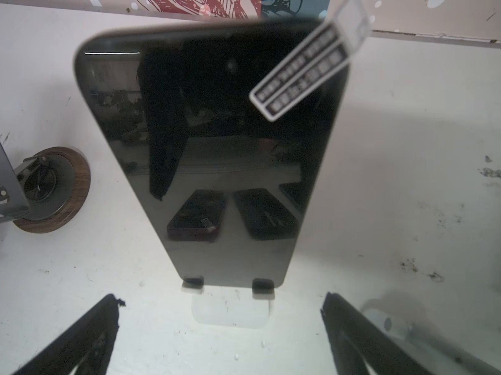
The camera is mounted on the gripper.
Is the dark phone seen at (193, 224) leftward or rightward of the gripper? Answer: Left
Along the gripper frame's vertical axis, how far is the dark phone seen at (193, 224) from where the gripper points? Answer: Up: 1.1 in
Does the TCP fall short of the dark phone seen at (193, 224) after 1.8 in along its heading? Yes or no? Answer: No
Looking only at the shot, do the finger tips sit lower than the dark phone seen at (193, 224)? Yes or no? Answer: Yes
